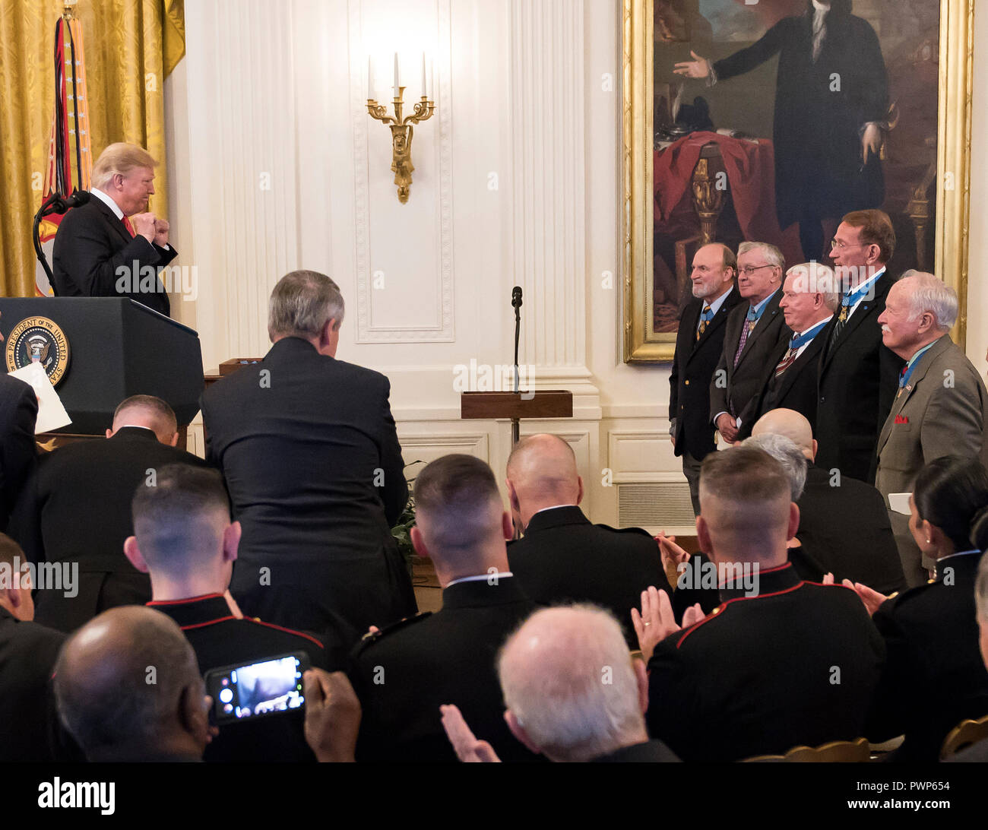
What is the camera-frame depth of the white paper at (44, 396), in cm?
292.0
